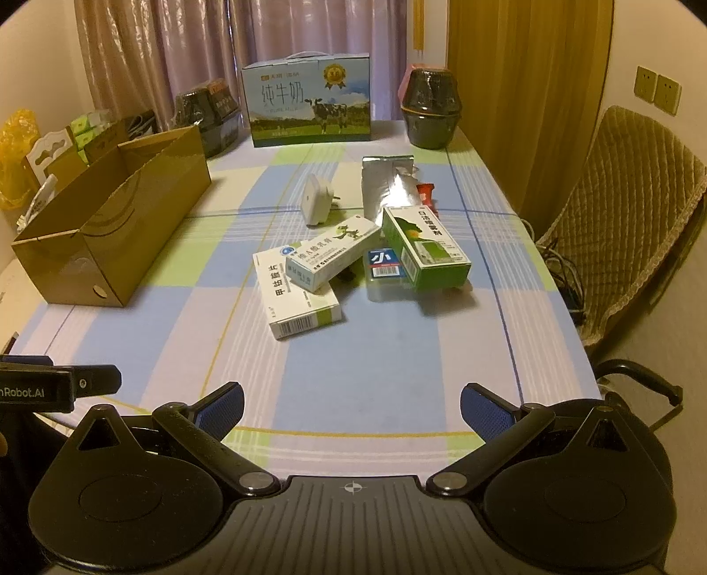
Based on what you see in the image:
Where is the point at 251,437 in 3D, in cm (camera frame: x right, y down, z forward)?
(-8.6, 11.1, 25.5)

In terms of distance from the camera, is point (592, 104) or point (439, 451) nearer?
point (439, 451)

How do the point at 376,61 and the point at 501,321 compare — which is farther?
the point at 376,61

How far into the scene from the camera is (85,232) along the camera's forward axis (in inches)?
11.01

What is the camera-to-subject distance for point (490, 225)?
1.486 ft

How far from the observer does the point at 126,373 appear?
0.30m

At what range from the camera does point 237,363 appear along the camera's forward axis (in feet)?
1.01

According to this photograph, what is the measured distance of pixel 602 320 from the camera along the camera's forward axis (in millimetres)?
651

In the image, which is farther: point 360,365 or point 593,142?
point 593,142

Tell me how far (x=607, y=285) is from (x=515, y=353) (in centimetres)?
61.0

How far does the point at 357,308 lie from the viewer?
35.1 centimetres

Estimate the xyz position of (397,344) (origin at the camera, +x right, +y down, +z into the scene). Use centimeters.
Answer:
(4.3, 3.7, 31.6)

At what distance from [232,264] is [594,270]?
86.4cm

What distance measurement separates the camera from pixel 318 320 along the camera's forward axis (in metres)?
0.33

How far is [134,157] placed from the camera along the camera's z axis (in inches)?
20.64

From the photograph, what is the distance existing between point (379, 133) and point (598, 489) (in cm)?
80.4

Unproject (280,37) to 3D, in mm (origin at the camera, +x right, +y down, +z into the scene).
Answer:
(-341, -1275, 1159)

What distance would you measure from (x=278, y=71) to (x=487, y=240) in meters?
0.54

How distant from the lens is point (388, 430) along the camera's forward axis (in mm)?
257

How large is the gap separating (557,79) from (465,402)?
0.98 meters

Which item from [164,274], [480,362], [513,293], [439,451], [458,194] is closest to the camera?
[439,451]

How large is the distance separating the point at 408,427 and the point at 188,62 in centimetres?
187.4

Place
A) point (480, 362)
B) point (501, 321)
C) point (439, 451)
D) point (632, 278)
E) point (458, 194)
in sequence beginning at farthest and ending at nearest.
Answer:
point (632, 278), point (458, 194), point (501, 321), point (480, 362), point (439, 451)
